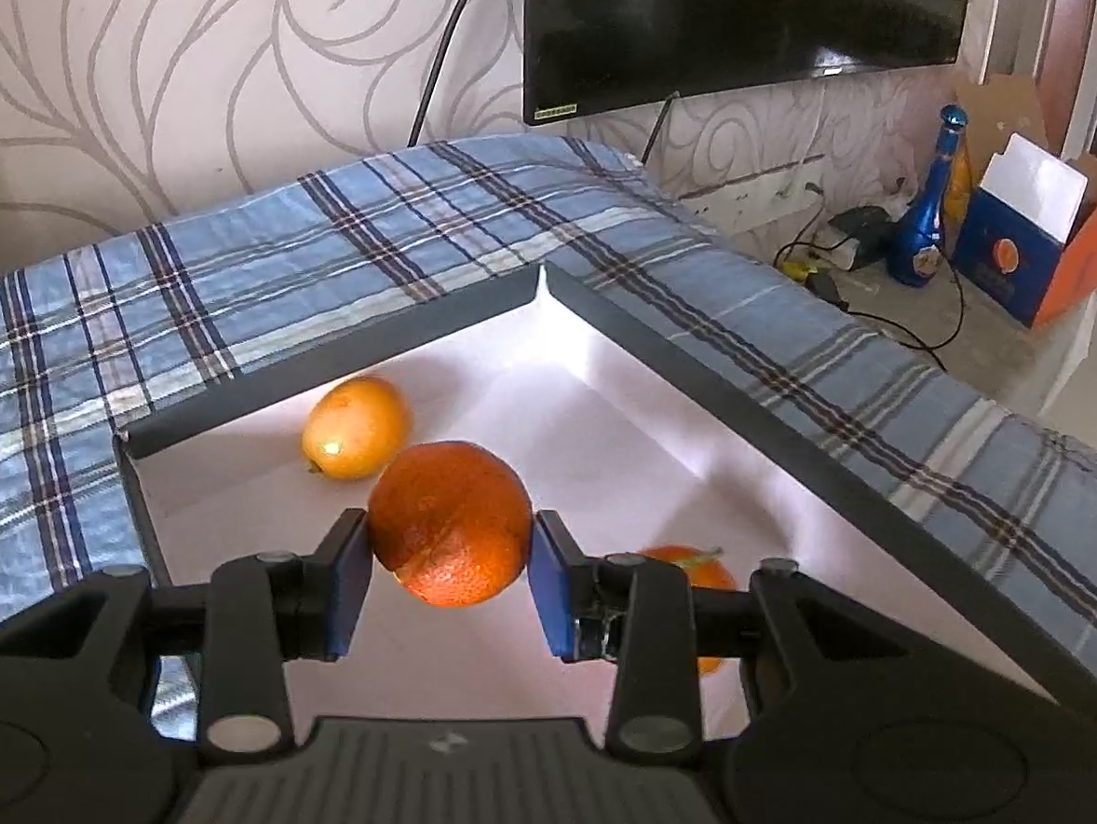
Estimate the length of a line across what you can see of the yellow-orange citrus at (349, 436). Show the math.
Physical span ~ 3.7 cm
Edges: (316, 470), (396, 389)
Apparent span = sqrt((396 - 316)**2 + (470 - 389)**2) = 114 px
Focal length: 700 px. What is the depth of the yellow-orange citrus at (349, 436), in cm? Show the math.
Distance from the camera = focal length * physical span / apparent span = 700 * 3.7 / 114 = 22.7 cm
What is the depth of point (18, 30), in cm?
36.1
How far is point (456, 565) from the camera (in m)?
0.135
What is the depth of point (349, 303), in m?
0.323
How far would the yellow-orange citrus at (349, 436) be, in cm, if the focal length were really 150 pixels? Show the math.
Distance from the camera = focal length * physical span / apparent span = 150 * 3.7 / 114 = 4.9 cm
